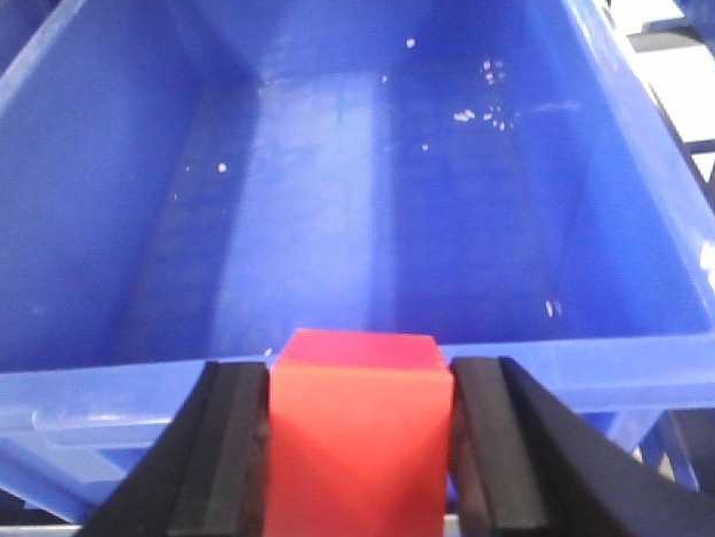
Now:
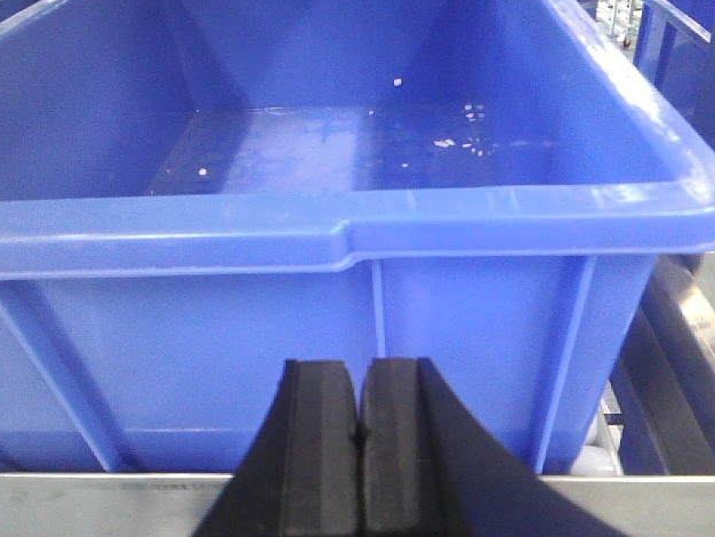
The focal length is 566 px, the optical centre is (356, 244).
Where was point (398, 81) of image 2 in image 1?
[410, 42]
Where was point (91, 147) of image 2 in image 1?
[114, 175]
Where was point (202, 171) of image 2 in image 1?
[221, 167]
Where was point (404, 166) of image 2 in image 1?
[425, 148]
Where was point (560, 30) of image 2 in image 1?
[591, 70]
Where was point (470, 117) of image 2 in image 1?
[489, 78]
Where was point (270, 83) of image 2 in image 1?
[277, 55]
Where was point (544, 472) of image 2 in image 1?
hidden
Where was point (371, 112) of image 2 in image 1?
[385, 78]
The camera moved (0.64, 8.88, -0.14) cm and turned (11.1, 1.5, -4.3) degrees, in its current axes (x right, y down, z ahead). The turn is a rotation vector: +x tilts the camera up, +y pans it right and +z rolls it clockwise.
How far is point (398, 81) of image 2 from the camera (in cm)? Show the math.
In image 1: (410, 42)
Lens distortion: small
With the camera's turn undone = (410, 42) rotated by (-11.1, -1.5, 4.3) degrees = (403, 163)
Disparity in y = 163 - 81 = 82 px
Pixels from centre = 163 - 244 = -81 px
Depth = (focal length * move down - pixels from centre * move ahead) / disparity = (566 * 8.88 - (-81) * (-0.14)) / 82 = (5026.08 - 11.34) / 82 = 5014.74 / 82 = 61.2 cm
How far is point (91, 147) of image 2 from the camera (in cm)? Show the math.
In image 1: (114, 175)
Lens distortion: small
With the camera's turn undone = (114, 175) rotated by (-11.1, -1.5, 4.3) degrees = (100, 266)
Disparity in y = 266 - 147 = 119 px
Pixels from centre = 266 - 244 = 22 px
Depth = (focal length * move down - pixels from centre * move ahead) / disparity = (566 * 8.88 - 22 * (-0.14)) / 119 = (5026.08 - (-3.08)) / 119 = 5029.16 / 119 = 42.3 cm
